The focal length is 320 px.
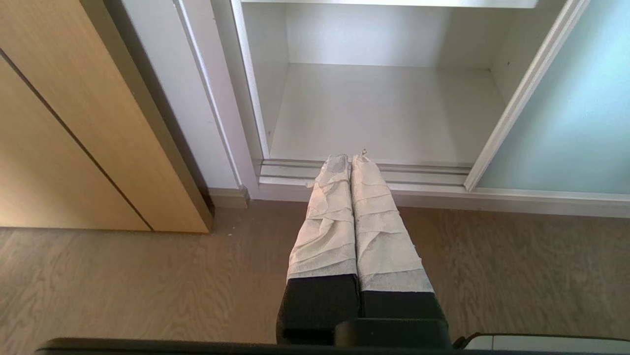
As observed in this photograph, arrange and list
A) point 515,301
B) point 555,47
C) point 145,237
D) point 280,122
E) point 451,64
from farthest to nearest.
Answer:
point 451,64, point 280,122, point 145,237, point 515,301, point 555,47

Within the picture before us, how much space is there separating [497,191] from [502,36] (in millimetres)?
603

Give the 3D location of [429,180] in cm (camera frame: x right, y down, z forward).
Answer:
(32.4, -0.7, 90.5)

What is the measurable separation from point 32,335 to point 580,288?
1316 mm

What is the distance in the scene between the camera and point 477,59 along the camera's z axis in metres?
1.186

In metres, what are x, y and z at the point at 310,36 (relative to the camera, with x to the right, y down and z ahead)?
(-0.017, -0.535, 1.169)

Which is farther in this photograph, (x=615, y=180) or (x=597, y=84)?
(x=615, y=180)

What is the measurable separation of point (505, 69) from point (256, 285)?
42.14 inches

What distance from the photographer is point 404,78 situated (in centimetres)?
118.2

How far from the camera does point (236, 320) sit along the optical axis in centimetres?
75.2

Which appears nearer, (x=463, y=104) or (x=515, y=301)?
(x=515, y=301)

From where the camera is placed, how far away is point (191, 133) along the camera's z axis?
72.6 cm

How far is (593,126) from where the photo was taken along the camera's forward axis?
2.199ft

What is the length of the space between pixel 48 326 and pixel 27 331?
4.4cm

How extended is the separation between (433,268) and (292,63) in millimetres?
901

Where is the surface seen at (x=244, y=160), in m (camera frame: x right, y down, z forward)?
(-0.180, -0.057, 0.818)

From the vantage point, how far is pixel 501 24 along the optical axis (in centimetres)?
107.9

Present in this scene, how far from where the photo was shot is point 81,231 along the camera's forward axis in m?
0.896

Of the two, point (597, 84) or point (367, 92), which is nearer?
point (597, 84)

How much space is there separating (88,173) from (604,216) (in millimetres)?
1328

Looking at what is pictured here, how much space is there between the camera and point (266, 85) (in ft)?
2.849

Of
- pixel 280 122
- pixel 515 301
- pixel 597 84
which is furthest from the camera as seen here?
pixel 280 122

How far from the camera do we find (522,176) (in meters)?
0.824
